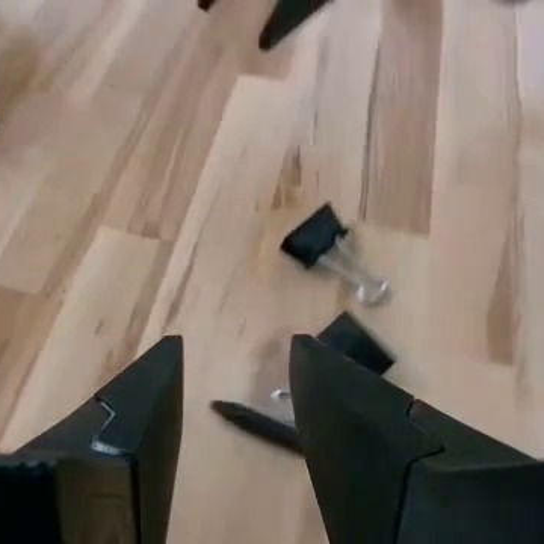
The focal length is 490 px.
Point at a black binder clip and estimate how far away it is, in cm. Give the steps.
Pixel: (313, 244)
Edge pixels: (303, 224), (369, 304)
Apparent size = √((369 − 303)² + (304 − 224)²) = 104 px
Physical size ≈ 5.5 cm
Distance from the camera = focal length × physical size / apparent size = 490 × 5.5 / 104 = 25.9 cm
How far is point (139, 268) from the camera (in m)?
0.263
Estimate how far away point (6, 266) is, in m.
0.263
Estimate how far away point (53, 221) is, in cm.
27.7
